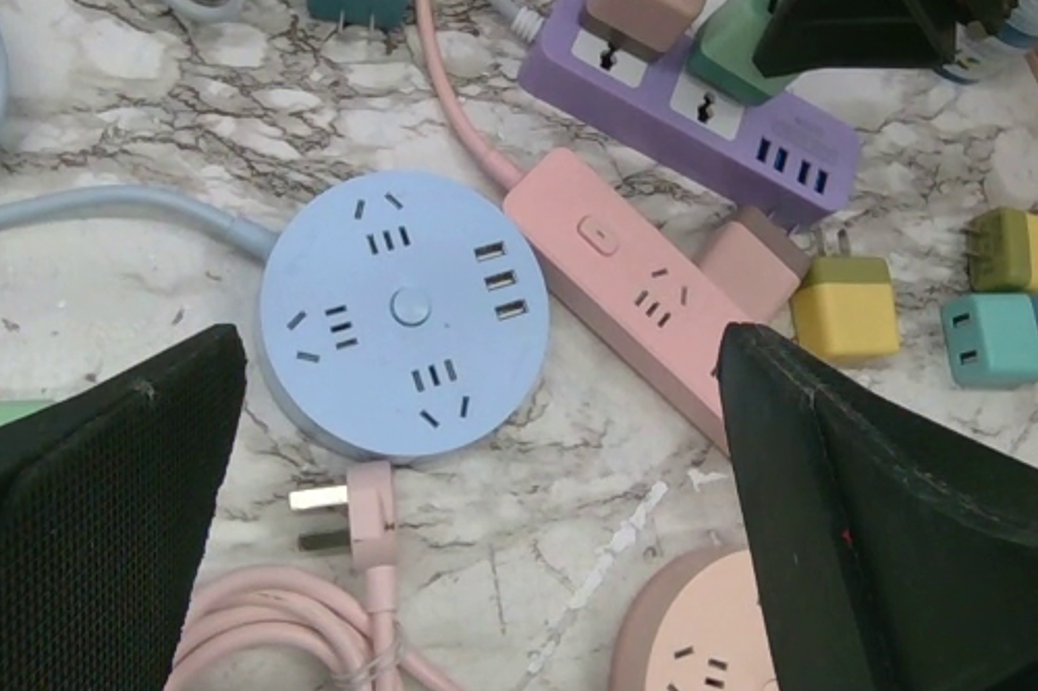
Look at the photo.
1. Which side of the purple power strip, right or left, should a spoon go if it must sit between the purple power strip and the blue round socket hub in the picture?
A) right
B) left
B) left
2. Would the purple power strip mostly fit inside a crop of the image's left half?
A) yes
B) no
B) no
